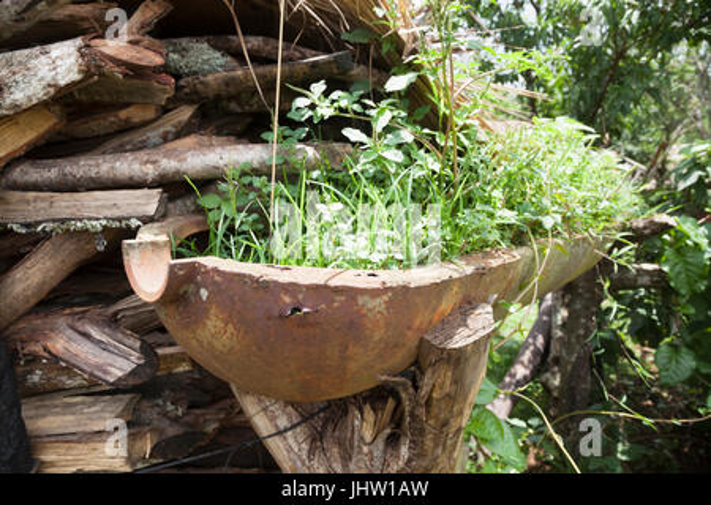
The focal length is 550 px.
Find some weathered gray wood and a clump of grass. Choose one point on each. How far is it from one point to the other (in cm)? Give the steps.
Weathered gray wood: pixel (86, 344), depth ~ 95.1 cm
Clump of grass: pixel (417, 193), depth ~ 100.0 cm
Gap in the image plane ~ 64.1 cm
Depth gap = 100.0 - 95.1 = 4.9 cm
Total distance = sqrt(gap in the image plane**2 + depth gap**2) = sqrt(64.1**2 + 4.9**2) = 64.3 cm
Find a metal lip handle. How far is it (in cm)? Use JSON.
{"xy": [157, 253], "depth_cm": 73.2}
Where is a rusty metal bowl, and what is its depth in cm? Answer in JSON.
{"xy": [323, 311], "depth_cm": 67.0}
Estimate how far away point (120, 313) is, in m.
1.014
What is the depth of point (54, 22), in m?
0.962
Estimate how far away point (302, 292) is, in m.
0.666
